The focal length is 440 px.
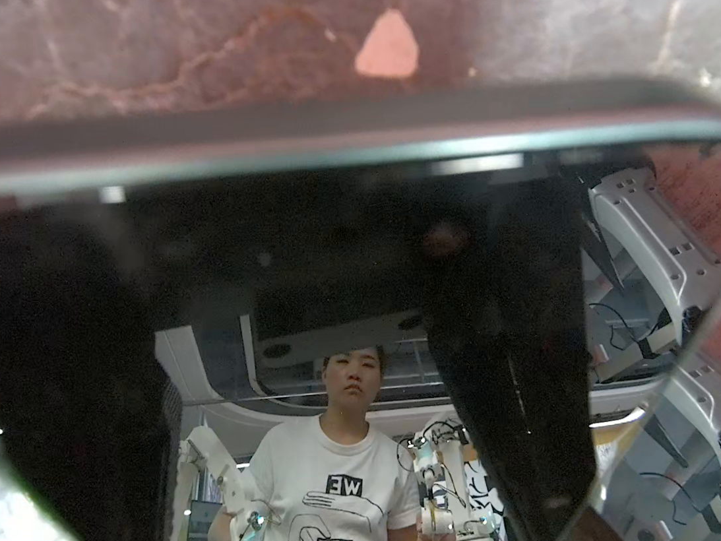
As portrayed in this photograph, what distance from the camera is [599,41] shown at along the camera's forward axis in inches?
2.52

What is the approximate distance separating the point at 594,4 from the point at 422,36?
25 mm

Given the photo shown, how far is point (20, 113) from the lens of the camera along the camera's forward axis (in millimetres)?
60

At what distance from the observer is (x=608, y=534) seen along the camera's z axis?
7.7cm

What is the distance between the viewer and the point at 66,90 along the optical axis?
2.32 inches

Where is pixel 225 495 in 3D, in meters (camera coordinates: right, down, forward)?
(-0.027, 0.042, 0.093)

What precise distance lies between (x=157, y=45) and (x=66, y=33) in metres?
0.01

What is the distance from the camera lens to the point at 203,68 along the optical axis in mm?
60

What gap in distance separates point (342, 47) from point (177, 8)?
0.02 meters

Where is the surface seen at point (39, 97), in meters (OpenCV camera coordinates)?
(-0.044, -0.022, 0.059)

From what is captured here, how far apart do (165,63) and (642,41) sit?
0.227 feet

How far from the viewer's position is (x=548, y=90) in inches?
2.63

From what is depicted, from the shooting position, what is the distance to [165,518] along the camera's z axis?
0.09 metres

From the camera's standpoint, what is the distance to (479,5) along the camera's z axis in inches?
2.35

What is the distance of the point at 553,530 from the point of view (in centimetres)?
7.5

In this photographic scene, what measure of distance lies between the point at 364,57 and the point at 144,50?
3.0 cm

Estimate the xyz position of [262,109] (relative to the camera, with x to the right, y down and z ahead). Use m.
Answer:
(-0.014, -0.022, 0.063)
